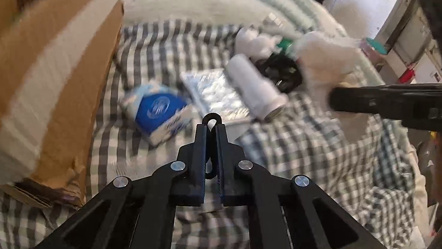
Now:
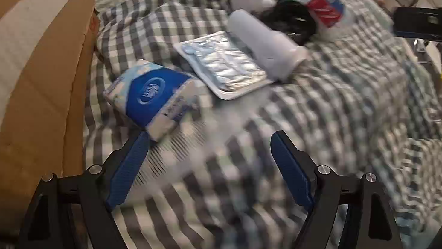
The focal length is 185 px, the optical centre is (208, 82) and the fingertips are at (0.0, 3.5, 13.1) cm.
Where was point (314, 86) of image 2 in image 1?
[287, 128]
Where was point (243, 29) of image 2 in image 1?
[239, 72]
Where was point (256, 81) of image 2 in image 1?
[239, 116]
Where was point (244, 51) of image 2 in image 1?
[236, 90]
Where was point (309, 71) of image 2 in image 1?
[286, 115]
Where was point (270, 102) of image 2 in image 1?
[246, 135]
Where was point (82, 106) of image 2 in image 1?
[98, 104]
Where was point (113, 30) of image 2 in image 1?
[132, 47]
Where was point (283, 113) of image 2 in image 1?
[255, 145]
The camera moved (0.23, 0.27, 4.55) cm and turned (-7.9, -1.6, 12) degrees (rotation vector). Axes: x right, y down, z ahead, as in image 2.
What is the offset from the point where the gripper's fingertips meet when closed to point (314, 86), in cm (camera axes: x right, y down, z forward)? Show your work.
Match in image 1: (287, 128)
Lens distortion: too large to triangulate
Depth ≈ 16.9 cm
Right of the camera ≈ 11.0 cm
Down from the camera ≈ 0.3 cm
From the fingertips = (right, down, depth) - fingertips = (11.0, 0.3, 16.9) - (0.0, 3.5, 13.1) = (11.0, -3.2, 3.8) cm
Between the fingers? no
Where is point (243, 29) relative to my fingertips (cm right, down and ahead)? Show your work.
Match in image 1: (239, 72)
Lens distortion: too large to triangulate
Depth ≈ 19.6 cm
Right of the camera ≈ 3.9 cm
Down from the camera ≈ -5.9 cm
From the fingertips = (right, down, depth) - fingertips = (3.9, -5.9, 19.6) - (0.0, 3.5, 13.1) = (3.9, -9.4, 6.5) cm
Between the fingers? no
